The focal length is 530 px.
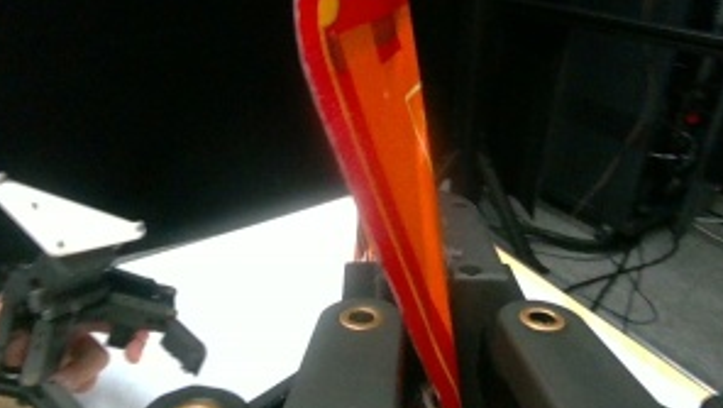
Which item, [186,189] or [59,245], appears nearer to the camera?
[59,245]

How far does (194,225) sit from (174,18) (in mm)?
512

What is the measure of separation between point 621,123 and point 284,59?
95.5 centimetres

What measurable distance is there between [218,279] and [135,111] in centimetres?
70.6

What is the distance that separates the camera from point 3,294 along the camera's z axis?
341 millimetres

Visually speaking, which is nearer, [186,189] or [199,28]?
[199,28]

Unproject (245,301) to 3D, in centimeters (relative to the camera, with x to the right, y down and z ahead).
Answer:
(-13.1, 11.1, 60.2)

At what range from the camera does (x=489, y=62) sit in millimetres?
1620

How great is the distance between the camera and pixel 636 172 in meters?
1.571

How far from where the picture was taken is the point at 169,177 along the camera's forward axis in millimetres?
1290

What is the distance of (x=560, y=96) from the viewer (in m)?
1.502

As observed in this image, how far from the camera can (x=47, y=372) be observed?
0.314 m

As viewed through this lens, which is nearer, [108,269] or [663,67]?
[108,269]

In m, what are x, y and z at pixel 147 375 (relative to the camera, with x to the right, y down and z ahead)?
(-0.205, 0.165, 0.510)

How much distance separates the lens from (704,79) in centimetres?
185.8

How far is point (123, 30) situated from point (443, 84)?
0.940 meters

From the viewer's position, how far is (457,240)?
8.9 cm
